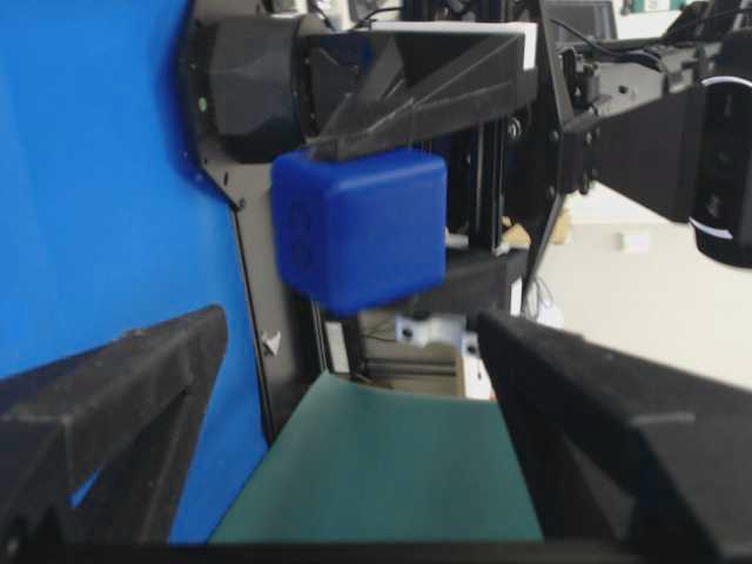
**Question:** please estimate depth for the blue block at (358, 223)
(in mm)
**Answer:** 209mm

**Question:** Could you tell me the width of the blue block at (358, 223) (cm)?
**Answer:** 5.1cm

